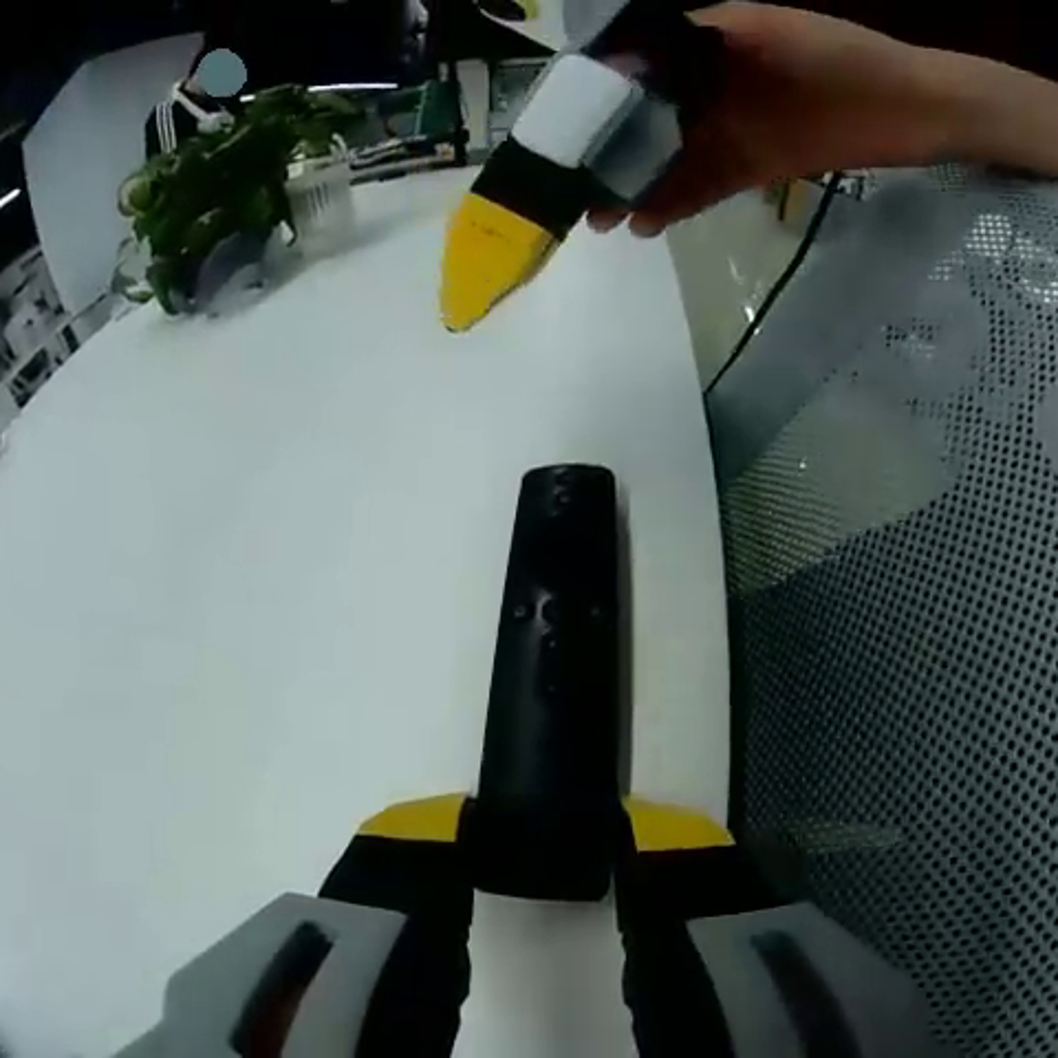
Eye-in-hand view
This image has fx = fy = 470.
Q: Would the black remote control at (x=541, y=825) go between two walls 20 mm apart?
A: No
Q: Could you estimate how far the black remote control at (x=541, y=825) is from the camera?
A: 103 mm
